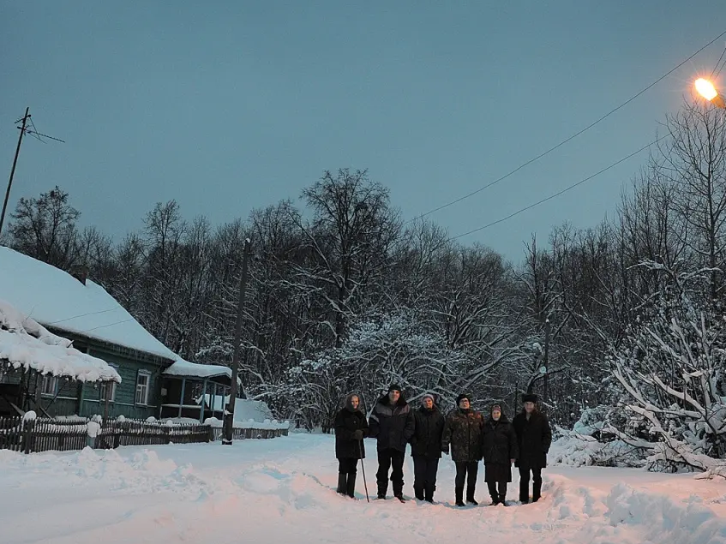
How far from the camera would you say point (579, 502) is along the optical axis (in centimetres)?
953

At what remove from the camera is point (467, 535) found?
26.2 feet

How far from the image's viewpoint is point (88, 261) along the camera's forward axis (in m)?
55.3

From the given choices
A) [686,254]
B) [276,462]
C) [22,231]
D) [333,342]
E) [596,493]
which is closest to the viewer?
[596,493]

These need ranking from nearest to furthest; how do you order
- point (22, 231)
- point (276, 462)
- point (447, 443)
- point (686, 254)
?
1. point (447, 443)
2. point (276, 462)
3. point (686, 254)
4. point (22, 231)

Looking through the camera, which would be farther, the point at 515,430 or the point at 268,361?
the point at 268,361

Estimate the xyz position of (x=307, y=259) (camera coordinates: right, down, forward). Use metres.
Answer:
(-3.35, -0.78, 44.27)

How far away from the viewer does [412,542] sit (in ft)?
24.6

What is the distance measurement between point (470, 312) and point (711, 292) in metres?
18.6

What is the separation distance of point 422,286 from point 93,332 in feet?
64.2

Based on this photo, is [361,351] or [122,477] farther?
[361,351]

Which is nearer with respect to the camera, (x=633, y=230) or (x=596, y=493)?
(x=596, y=493)

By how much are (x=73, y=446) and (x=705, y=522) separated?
16.0m

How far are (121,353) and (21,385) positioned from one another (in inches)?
290

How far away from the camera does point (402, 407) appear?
37.9ft

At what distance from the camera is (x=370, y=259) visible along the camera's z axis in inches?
1610

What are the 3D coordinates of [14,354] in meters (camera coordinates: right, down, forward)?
(-8.30, 1.97, 17.92)

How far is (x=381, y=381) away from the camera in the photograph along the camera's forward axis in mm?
34857

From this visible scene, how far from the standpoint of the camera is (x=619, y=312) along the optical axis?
30907 millimetres

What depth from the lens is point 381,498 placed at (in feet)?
36.8

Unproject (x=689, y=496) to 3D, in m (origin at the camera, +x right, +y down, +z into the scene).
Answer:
(3.87, 2.66, 8.27)

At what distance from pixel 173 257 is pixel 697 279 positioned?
1448 inches

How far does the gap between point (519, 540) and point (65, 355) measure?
618 inches
